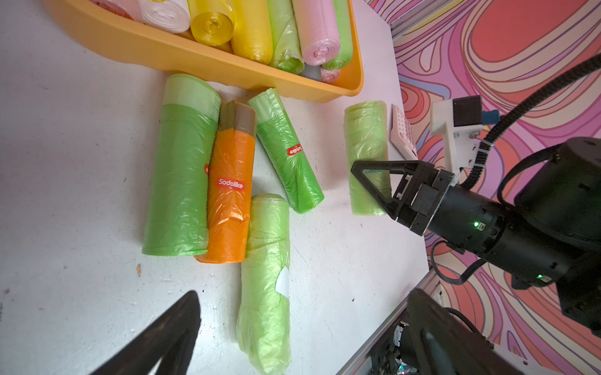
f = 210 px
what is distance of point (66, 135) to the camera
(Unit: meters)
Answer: Approximately 0.157 m
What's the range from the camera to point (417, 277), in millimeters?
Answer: Approximately 543 mm
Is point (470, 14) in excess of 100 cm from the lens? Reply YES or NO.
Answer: NO
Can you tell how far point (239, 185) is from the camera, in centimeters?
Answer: Approximately 20.2 cm
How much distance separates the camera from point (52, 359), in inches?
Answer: Approximately 5.5 in
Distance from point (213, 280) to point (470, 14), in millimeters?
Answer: Approximately 819 mm
